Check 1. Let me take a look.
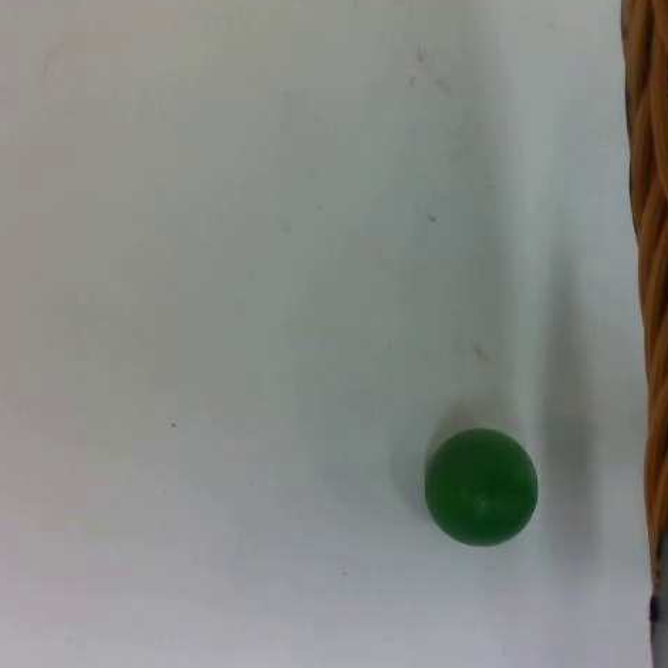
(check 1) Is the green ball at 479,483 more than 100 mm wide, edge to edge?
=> no
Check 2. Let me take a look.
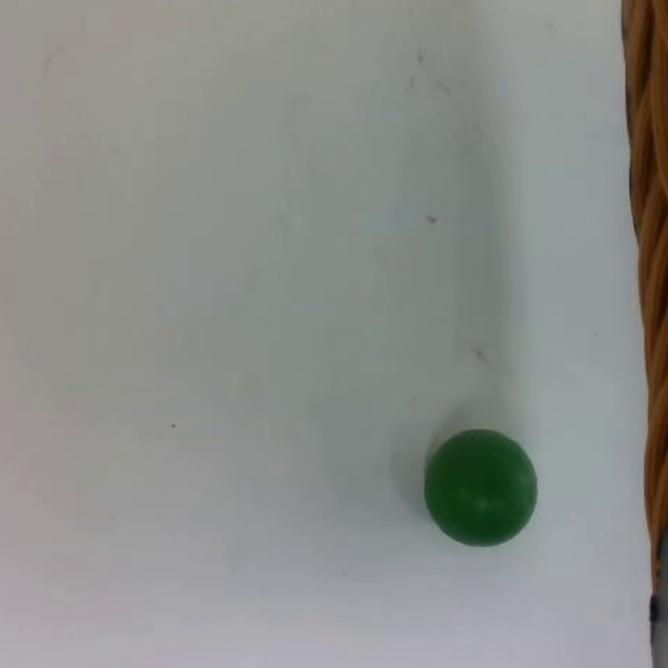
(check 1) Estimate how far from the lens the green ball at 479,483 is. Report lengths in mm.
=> Estimated at 322 mm.
